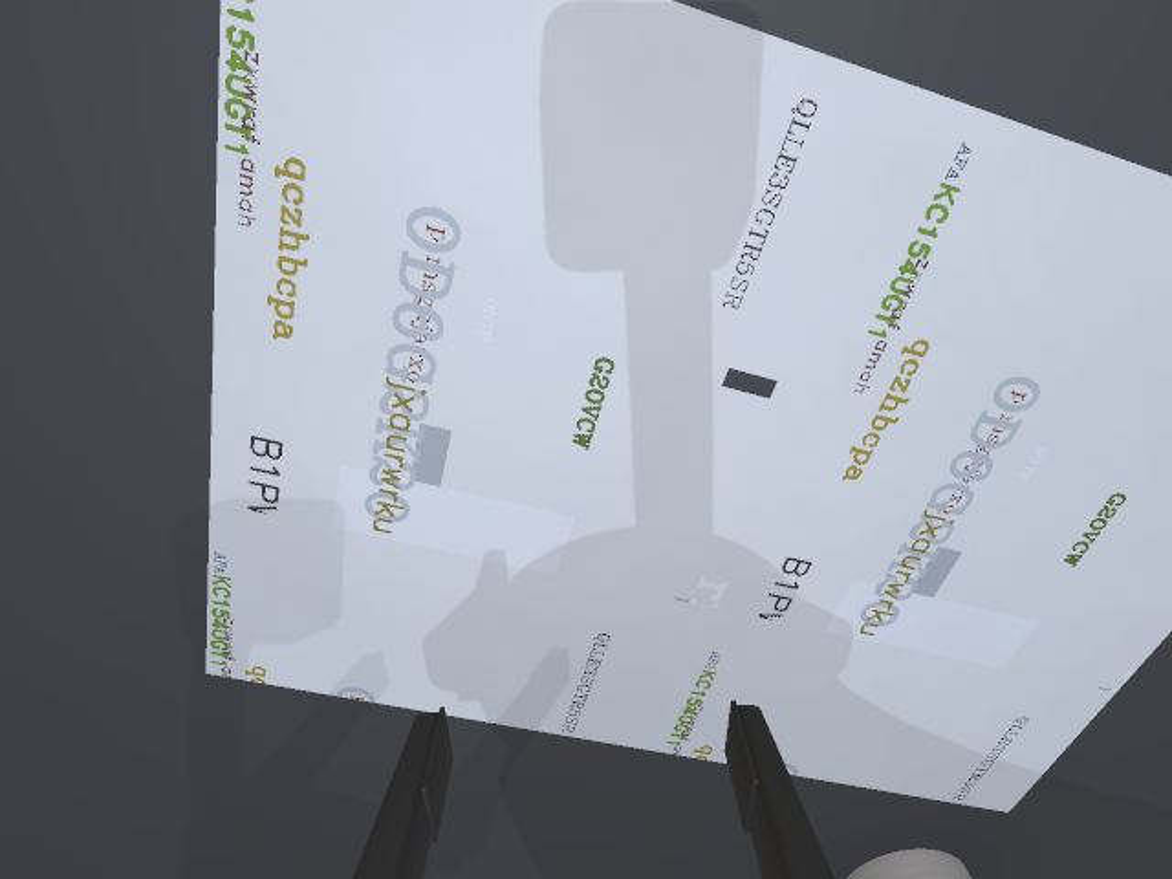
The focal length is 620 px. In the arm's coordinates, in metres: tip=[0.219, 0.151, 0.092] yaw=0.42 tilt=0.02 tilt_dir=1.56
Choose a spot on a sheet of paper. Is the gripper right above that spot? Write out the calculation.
Sheet of paper: at (680, 390)
Where the gripper would land: (581, 521)
Error right in the image: about 0.026 m
Error up in the image: about 0.040 m
Image right, in the arm's axes = (cos(yaw), sin(yaw)) = (cos(0.42), sin(0.42)) = (0.913, 0.408)
Image up, in the arm's axes = (-sin(yaw), cos(yaw)) = (-0.408, 0.913)
Move = error right * image right + error up * image up = 0.026 * (0.913, 0.408) + 0.040 * (-0.408, 0.913) = (0.007, 0.047) m
Target = tip + move = (0.219, 0.151) + (0.007, 0.047) = (0.226, 0.198) m
Length of the move = sqrt(0.007^2 + 0.047^2) = 0.048 m
Lined up (within 0.02 m)? 0.048 >= 0.02, so no
